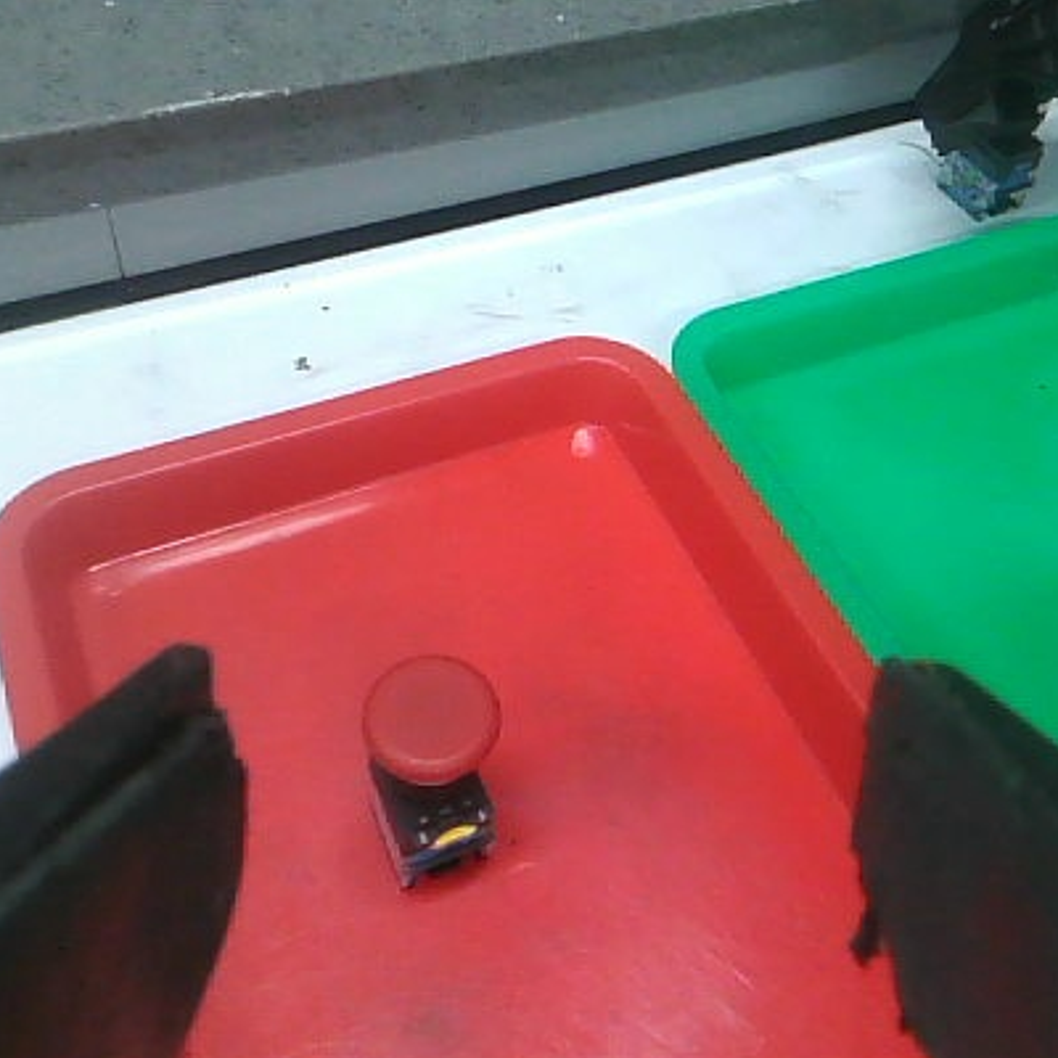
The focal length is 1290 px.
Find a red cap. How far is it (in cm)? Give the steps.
Pixel: (435, 715)
Edge pixels: (363, 720), (498, 720)
Size in the image = 498 - 363 = 135 px
Real size ≈ 3.7 cm
Depth = focal length · real size / size in the image = 1290 · 3.7 / 135 = 35.4 cm
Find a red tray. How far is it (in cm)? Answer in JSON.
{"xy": [532, 517], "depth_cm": 50.1}
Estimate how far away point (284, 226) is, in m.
0.582
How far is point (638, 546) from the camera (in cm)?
49.5
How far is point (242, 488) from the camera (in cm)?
48.1
